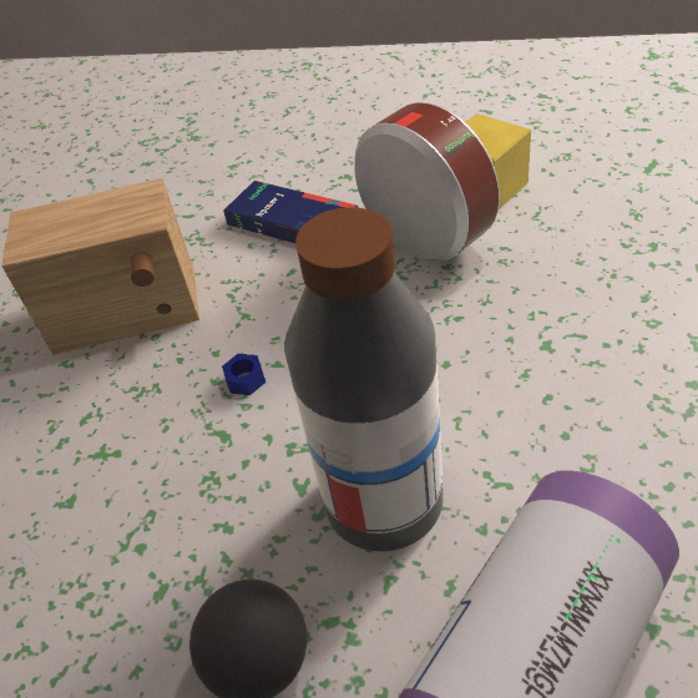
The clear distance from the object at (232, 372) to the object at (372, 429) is 2.6 inches.
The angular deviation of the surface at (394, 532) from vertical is 1 degree.
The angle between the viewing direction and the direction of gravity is 44 degrees.
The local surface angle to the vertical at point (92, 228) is 90 degrees.
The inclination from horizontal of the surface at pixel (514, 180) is 90 degrees.
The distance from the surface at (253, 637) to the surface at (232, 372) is 6.4 inches.
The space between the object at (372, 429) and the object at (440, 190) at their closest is 4.7 inches.
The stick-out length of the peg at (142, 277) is 0.6 inches.
